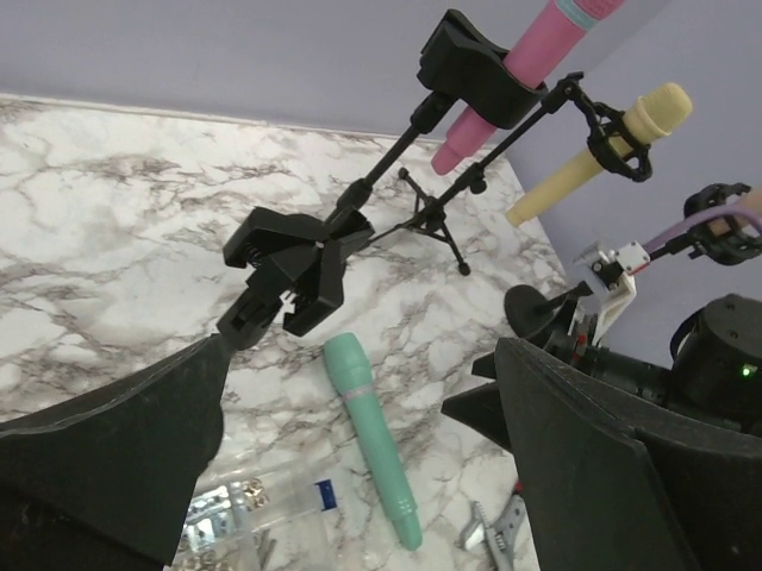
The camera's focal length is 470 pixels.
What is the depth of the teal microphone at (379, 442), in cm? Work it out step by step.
Actual size ≈ 23.2 cm
Opposite edges: (335, 336), (421, 542)
Size in pixels = √((421 − 335)² + (542 − 336)²) = 223 px
Depth = focal length × actual size / size in pixels = 470 × 23.2 / 223 = 48.9 cm
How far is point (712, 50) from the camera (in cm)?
70.9
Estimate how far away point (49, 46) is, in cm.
45.0
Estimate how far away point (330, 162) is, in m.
0.680
